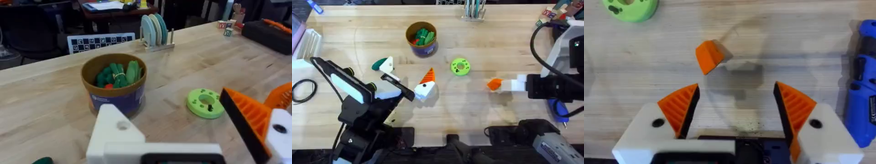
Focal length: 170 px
Question: in the picture how much farther away pixel (761, 46) is than pixel (642, 116)
Give it in centimeters.
Answer: Behind pixel (642, 116), at a greater camera distance, sits pixel (761, 46), by 16.2 cm.

Question: Which one is closer up, pixel (763, 137) or the blue screwdriver at (862, 104)?
Answer: Between pixel (763, 137) and the blue screwdriver at (862, 104), the one that comes first in depth is the blue screwdriver at (862, 104).

Question: How far does the camera sit from pixel (849, 86), in centimeters?
Answer: The image puts pixel (849, 86) at a depth of 29.3 cm.

Question: Work out how far pixel (693, 63) is from the camera's viewpoint. Give it in centimeters.
Answer: The camera is separated from pixel (693, 63) by 30.4 cm.

Question: How far apart, point to point, are pixel (659, 133) and pixel (763, 137), in centimeters?
Answer: The Euclidean distance from pixel (659, 133) to pixel (763, 137) measures 25.9 cm.

